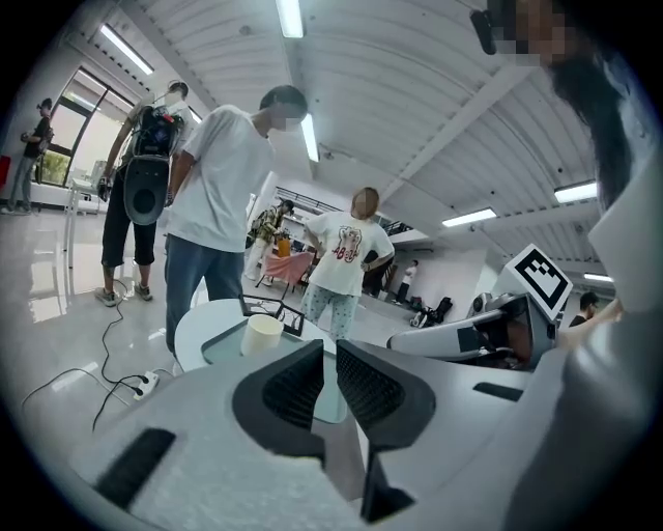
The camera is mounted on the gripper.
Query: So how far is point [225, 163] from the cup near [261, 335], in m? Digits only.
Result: 0.62
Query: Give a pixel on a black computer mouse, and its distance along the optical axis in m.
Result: Not found.
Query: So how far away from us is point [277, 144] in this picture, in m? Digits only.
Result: 2.84
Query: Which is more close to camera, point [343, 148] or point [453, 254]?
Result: point [343, 148]
